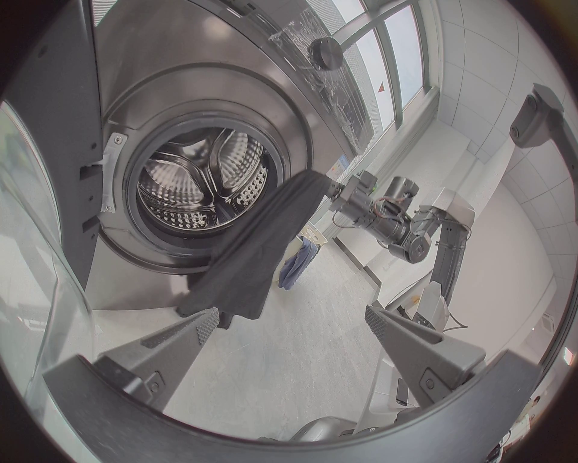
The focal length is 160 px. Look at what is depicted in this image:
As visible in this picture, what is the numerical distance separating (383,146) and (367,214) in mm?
1973

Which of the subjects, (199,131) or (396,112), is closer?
(199,131)

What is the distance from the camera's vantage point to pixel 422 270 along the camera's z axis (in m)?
1.32

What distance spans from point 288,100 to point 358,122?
0.660ft

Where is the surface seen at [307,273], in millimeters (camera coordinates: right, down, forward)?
(156, 354, 1280)

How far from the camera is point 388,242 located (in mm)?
270

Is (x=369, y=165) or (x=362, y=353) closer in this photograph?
(x=362, y=353)

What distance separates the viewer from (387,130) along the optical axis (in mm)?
1550

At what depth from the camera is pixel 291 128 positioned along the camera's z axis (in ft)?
0.85

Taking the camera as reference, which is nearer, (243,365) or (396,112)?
(243,365)

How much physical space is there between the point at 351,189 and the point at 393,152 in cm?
194.9

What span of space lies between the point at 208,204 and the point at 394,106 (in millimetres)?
2132

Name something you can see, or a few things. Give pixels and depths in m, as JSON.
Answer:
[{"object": "garment", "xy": [258, 247], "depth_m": 0.292}]

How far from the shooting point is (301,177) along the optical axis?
27.7 centimetres

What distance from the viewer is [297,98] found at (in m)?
0.21

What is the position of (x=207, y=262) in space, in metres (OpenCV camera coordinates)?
(-0.224, 0.087, 0.398)

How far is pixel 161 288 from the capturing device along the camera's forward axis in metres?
0.35

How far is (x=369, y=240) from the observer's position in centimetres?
217.6
